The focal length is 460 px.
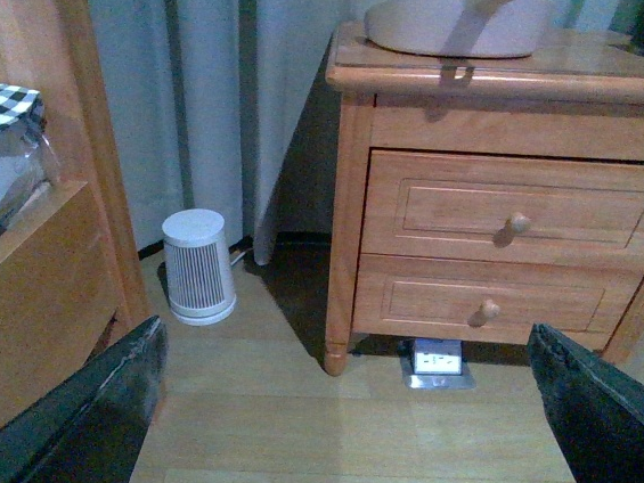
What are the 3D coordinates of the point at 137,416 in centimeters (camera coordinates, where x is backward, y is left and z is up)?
(-8.3, 3.4, -3.3)

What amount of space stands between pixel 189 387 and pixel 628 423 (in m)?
0.75

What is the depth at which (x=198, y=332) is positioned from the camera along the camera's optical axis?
850 millimetres

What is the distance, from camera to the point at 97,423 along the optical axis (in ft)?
0.23

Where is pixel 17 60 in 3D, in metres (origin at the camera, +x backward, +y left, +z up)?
(-0.412, 0.285, 0.169)

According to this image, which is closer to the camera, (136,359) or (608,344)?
(136,359)

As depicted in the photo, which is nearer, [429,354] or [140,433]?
[140,433]

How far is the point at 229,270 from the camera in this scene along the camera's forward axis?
88.5cm

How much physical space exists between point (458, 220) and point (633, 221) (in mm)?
215

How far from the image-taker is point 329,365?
76.2cm

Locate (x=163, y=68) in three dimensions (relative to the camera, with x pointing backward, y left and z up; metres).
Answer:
(-0.829, 0.293, 0.320)

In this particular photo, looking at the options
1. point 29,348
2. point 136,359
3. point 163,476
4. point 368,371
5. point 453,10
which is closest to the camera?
point 136,359

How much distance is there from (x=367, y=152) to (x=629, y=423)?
48.9 cm

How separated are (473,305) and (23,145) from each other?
23.18 inches

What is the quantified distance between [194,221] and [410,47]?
503 millimetres

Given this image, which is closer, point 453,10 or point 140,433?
point 140,433

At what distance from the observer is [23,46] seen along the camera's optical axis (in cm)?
40.4

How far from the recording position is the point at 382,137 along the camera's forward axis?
53.6 centimetres

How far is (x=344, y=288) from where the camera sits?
0.66 m

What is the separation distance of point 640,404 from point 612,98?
51.6cm

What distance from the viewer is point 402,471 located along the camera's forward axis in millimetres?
641

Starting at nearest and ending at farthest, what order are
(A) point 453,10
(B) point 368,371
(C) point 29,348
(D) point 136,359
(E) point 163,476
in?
(D) point 136,359 < (C) point 29,348 < (A) point 453,10 < (E) point 163,476 < (B) point 368,371

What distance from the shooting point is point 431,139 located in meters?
0.53
